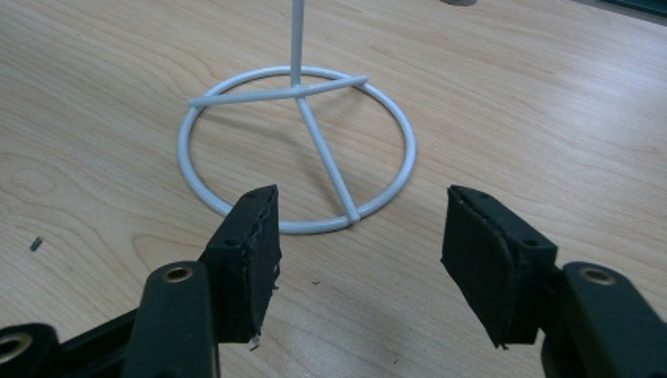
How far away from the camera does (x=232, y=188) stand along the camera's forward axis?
176 mm

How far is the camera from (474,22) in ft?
1.065

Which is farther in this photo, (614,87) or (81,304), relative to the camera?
(614,87)

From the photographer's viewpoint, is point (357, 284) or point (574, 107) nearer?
point (357, 284)

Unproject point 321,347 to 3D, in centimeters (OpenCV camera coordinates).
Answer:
(-0.4, 6.1, 13.2)

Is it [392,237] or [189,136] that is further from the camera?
[189,136]

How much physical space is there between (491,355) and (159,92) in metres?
0.233

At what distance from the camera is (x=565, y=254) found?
0.168 m

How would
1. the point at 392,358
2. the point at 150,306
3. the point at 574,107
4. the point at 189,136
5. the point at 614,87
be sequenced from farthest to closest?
the point at 614,87
the point at 574,107
the point at 189,136
the point at 392,358
the point at 150,306

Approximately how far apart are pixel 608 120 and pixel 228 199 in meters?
0.265

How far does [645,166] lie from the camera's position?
21.5 centimetres

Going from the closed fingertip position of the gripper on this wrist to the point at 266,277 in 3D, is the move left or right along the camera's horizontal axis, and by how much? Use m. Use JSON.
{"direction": "left", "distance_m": 0.025}

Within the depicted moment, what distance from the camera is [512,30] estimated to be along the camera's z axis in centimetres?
32.0

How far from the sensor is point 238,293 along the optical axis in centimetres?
7.0

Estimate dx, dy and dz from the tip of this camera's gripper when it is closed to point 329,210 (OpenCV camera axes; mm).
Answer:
(-11, 4, 60)

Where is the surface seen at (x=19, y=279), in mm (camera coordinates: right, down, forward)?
(-127, 37, 138)

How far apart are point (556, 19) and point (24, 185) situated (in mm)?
453

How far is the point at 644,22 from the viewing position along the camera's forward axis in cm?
35.6

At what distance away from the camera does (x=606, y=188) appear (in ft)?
0.655

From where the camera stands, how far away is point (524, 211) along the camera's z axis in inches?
7.20

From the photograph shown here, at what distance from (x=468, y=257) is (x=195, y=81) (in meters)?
0.211

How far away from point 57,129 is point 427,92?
23.2cm

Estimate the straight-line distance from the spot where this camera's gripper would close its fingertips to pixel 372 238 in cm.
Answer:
5.6

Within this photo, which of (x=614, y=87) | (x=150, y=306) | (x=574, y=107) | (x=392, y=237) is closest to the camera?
(x=150, y=306)

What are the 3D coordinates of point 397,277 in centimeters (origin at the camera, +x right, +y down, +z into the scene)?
(2.9, 4.0, 15.3)

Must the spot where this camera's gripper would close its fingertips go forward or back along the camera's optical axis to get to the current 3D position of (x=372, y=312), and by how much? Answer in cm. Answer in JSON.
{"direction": "forward", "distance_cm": 3.0}

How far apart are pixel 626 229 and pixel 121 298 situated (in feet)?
0.812
